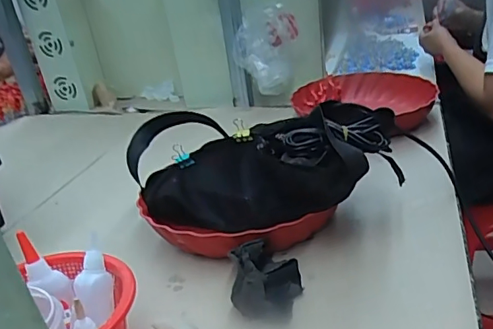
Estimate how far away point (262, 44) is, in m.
0.898
